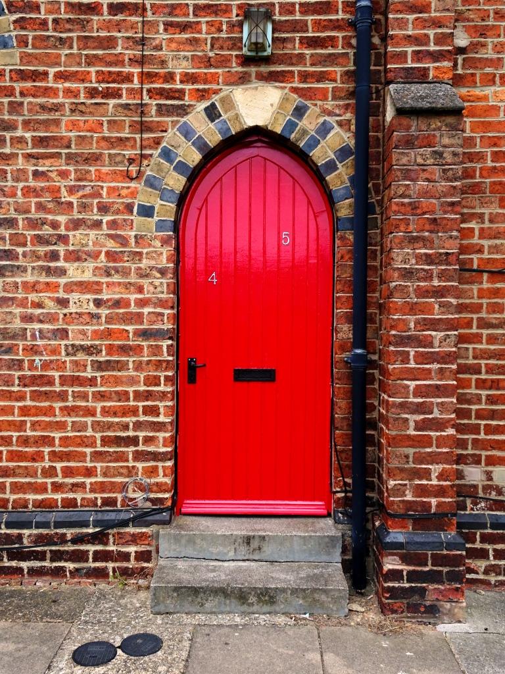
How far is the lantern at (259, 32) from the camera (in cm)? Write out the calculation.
Endpoints: (258, 8), (256, 57)
Real size ≈ 26.7 cm
Size in pixels = √((258 - 256)² + (57 - 8)²) = 49 px
Focal length ≈ 600 px
Depth = focal length · real size / size in pixels = 600 · 26.7 / 49 = 326.9 cm
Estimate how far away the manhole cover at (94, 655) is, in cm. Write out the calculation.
Endpoints: (72, 654), (117, 652)
Real size ≈ 21.0 cm
Size in pixels = √((117 - 72)² + (654 - 652)²) = 45 px
Depth = focal length · real size / size in pixels = 600 · 21.0 / 45 = 280.0 cm
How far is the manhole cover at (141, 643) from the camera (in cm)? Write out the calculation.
Endpoints: (120, 645), (163, 645)
Real size ≈ 20.5 cm
Size in pixels = 163 - 120 = 43 px
Depth = focal length · real size / size in pixels = 600 · 20.5 / 43 = 286.0 cm
